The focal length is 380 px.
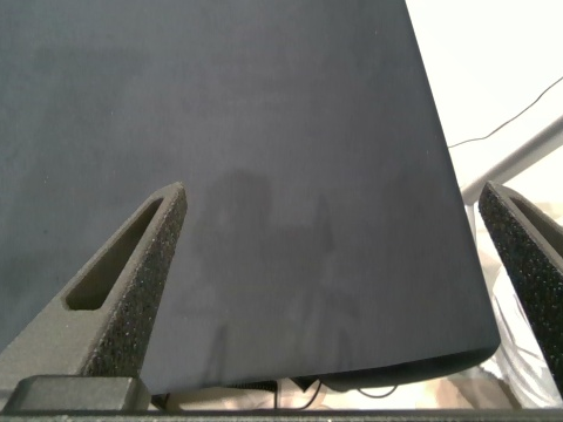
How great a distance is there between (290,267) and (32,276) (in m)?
0.217

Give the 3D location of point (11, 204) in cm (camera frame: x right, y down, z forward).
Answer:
(-23.8, -0.6, 34.5)

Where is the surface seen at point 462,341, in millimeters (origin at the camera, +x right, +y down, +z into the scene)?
(165, 119, 338)

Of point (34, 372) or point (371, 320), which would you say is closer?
point (34, 372)

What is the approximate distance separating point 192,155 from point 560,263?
33.6cm

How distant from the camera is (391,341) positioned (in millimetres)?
332

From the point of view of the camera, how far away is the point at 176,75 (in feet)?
1.335

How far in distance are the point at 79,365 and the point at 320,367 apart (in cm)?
28.3

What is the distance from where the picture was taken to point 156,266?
10.0cm

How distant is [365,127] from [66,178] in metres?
0.298

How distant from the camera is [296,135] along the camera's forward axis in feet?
1.297

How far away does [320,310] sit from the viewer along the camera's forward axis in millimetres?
336

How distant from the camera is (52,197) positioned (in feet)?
1.148

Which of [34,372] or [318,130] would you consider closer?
[34,372]

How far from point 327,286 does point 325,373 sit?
73 millimetres

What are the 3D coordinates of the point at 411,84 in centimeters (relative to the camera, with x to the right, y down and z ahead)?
(15.0, -14.5, 43.1)

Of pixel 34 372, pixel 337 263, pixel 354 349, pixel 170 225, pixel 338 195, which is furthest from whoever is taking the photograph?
pixel 338 195

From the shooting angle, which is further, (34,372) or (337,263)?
(337,263)

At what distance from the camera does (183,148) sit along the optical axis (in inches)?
14.90

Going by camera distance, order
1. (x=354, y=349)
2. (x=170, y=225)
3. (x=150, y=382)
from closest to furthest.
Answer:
1. (x=170, y=225)
2. (x=150, y=382)
3. (x=354, y=349)

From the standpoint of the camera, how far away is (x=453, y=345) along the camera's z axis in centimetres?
33.6

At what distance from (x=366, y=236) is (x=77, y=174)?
0.907 ft

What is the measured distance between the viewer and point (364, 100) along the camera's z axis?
41.8 centimetres
